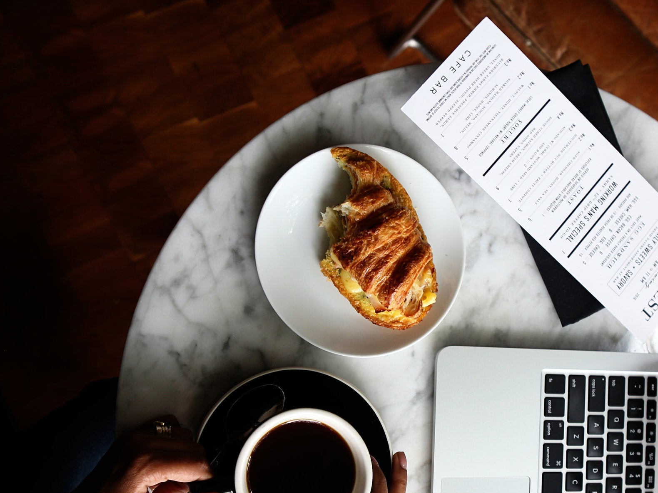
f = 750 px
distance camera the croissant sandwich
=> 57.4 cm.
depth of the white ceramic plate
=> 60.0 cm.
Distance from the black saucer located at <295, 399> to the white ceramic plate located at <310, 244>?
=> 12.5 cm.
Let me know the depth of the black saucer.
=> 58.0 cm.
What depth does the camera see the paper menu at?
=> 64.2 cm.
